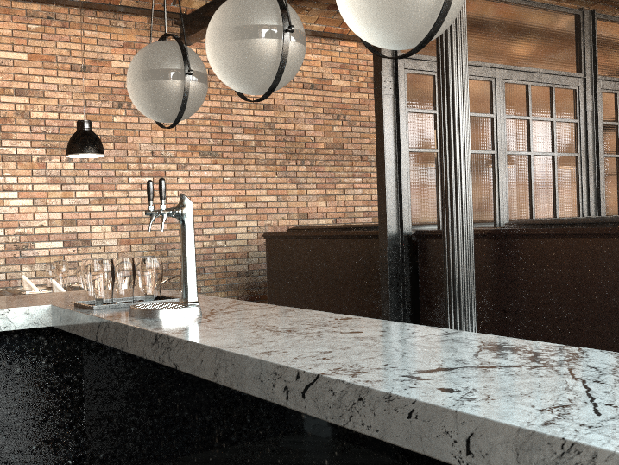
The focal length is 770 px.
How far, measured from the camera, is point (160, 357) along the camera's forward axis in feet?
8.07

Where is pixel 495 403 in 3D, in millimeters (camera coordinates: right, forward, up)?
(339, 1411, -310)

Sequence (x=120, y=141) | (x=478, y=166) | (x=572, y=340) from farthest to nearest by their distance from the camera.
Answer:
(x=120, y=141)
(x=478, y=166)
(x=572, y=340)

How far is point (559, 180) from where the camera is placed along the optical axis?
687 cm

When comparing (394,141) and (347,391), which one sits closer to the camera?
(347,391)

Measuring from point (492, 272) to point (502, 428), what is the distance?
13.0 ft

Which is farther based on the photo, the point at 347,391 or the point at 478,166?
the point at 478,166

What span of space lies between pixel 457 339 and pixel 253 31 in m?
1.13

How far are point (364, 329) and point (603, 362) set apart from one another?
0.80 m

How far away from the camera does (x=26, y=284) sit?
242 inches

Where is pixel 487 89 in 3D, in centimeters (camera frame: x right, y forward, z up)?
(146, 636, 118)

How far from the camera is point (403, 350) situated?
200cm

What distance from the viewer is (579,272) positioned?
4579mm

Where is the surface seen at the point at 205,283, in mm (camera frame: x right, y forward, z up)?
(-1168, 8582, -569)

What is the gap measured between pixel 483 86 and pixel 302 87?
3413 mm

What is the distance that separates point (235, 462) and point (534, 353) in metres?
1.08

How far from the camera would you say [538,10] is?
22.1 ft

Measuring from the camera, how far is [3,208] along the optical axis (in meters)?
7.34

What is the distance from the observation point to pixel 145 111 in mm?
3107

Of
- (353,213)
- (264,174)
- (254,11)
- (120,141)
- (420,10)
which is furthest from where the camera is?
(353,213)

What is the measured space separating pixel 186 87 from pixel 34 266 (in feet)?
16.7

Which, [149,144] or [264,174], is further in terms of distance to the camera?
[264,174]

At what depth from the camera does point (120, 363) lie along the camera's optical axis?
10.9 ft
